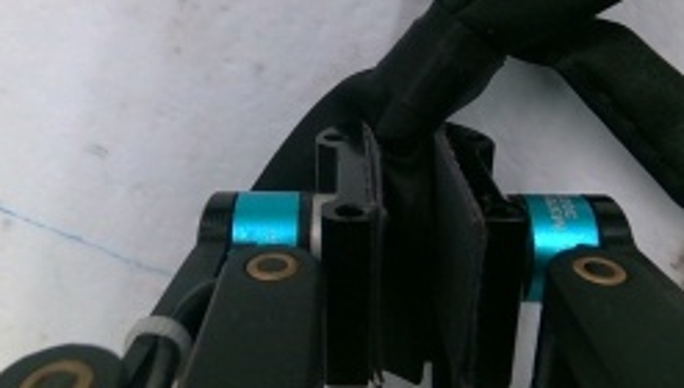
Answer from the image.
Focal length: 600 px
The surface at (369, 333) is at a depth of 3 in.
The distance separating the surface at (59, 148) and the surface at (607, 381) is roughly 4 in.
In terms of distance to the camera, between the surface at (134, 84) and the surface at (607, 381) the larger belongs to the surface at (134, 84).
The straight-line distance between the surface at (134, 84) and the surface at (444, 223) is 3 in.
